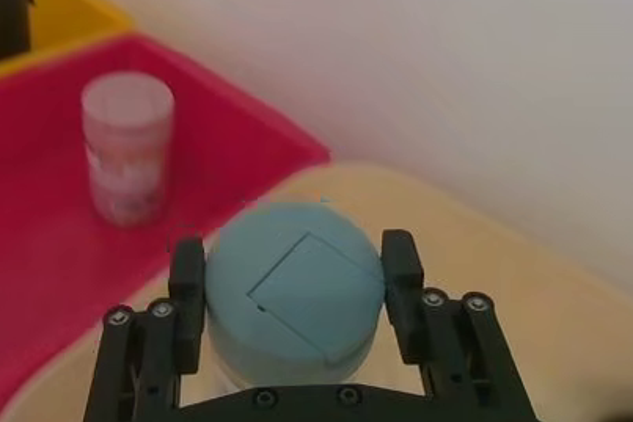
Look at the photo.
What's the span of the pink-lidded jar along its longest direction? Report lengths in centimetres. 8.9
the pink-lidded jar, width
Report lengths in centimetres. 4.3
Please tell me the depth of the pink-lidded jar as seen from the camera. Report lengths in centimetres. 33.1
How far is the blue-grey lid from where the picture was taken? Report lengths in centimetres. 16.4
